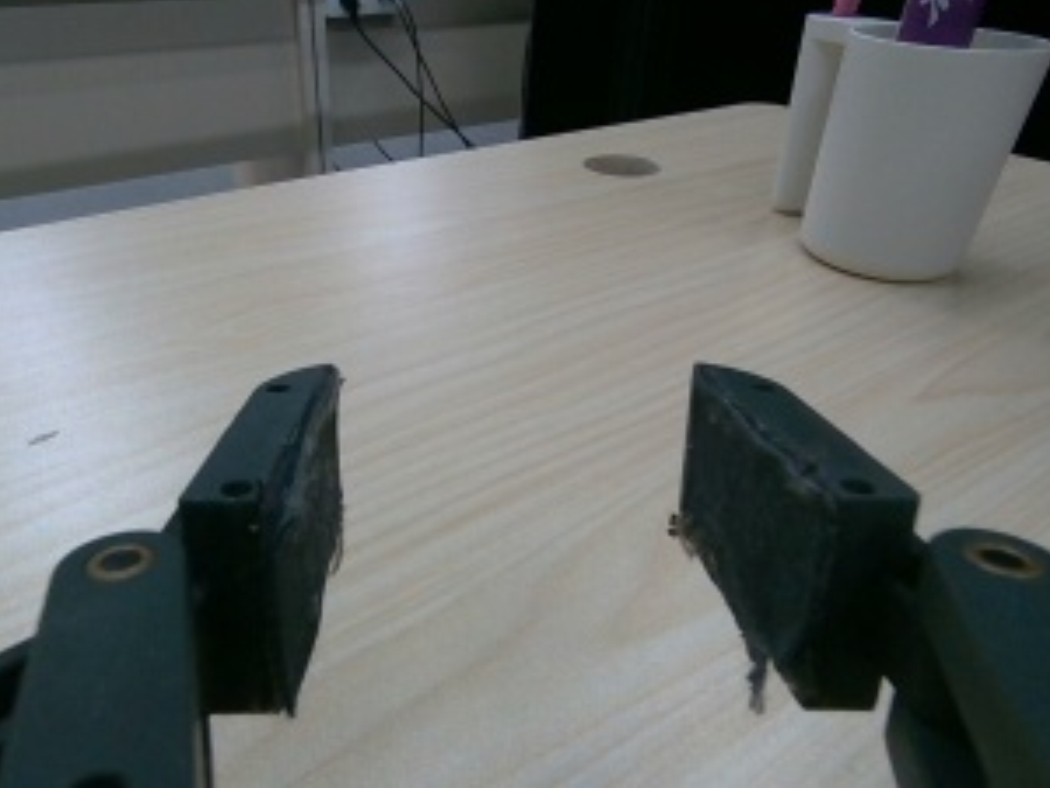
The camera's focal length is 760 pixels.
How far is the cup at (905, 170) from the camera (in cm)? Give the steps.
Actual size: about 9.5 cm
Edges: (887, 279), (927, 48)
Size in pixels = sqrt((927 - 887)^2 + (279 - 48)^2) = 234 px
Distance from the camera = focal length * actual size / size in pixels = 760 * 9.5 / 234 = 30.9 cm
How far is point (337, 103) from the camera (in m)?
1.656
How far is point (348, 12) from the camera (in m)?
1.561
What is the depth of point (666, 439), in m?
0.236
